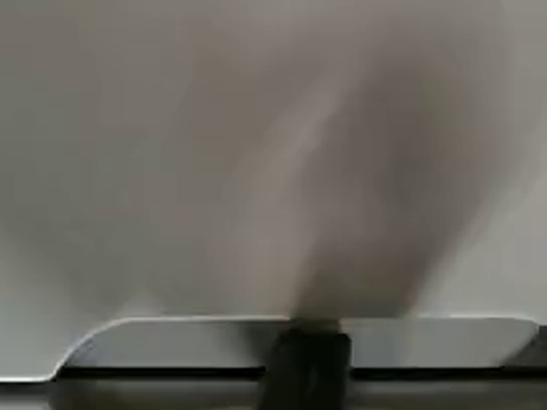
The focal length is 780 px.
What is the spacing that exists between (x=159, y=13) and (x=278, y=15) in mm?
24

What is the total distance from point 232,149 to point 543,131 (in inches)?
2.34

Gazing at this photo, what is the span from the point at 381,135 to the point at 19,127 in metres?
0.073

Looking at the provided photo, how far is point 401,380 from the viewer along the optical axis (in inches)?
6.20

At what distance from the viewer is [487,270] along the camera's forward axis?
14.5 centimetres

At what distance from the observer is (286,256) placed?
0.153 m

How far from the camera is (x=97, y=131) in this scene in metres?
0.158

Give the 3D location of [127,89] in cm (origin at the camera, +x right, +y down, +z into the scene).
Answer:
(-2.8, -2.3, 15.6)

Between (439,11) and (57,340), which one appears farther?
(57,340)

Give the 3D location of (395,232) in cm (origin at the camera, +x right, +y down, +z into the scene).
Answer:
(2.3, 0.5, 14.8)

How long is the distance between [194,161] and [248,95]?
0.017 meters

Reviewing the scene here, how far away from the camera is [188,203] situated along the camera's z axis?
0.156m

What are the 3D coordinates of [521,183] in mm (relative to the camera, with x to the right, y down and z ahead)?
(46, -4, 142)

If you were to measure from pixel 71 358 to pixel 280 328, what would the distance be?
4.5 centimetres

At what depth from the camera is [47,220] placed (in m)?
0.162

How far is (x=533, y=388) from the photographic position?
15.1 centimetres

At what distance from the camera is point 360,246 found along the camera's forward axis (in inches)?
5.89

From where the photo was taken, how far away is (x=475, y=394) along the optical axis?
15.4 cm
